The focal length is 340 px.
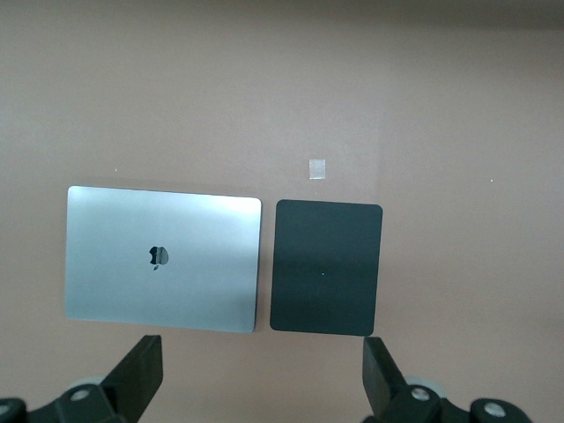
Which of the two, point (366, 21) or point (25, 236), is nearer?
point (366, 21)

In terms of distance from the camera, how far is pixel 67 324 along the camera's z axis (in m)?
0.553

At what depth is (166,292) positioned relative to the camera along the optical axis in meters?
0.537

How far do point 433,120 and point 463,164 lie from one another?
0.266ft

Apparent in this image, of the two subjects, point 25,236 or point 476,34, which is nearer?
point 476,34

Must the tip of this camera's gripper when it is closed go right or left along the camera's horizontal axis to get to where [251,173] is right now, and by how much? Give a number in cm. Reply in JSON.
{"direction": "left", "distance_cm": 4.1}

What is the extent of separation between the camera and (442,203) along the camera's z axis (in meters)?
0.521

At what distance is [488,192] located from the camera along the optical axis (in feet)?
1.696

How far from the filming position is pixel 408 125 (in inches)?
20.31

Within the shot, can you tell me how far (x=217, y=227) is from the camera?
52.8 cm

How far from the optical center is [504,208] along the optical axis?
0.517 metres

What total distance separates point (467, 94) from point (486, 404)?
52.3 cm

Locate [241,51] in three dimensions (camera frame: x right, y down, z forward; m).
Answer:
(-0.067, -0.250, 0.519)

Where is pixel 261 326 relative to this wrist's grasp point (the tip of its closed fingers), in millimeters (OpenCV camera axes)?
(-27, 114, 377)

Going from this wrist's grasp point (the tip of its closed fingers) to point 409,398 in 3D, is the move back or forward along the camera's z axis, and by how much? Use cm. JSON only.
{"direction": "back", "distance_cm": 6.3}

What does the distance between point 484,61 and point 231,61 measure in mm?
380

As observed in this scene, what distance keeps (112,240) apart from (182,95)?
0.252m

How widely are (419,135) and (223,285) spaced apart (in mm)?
380

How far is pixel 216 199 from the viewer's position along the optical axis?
52.6 centimetres

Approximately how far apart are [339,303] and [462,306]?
19.0cm

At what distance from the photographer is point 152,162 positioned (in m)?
0.534

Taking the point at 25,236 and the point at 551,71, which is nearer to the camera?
the point at 551,71

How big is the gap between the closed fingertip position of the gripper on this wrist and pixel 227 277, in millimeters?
377

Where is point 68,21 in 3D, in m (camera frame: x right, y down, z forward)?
(-0.336, -0.300, 0.525)

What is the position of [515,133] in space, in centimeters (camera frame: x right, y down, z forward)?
(34.9, -12.4, 51.1)
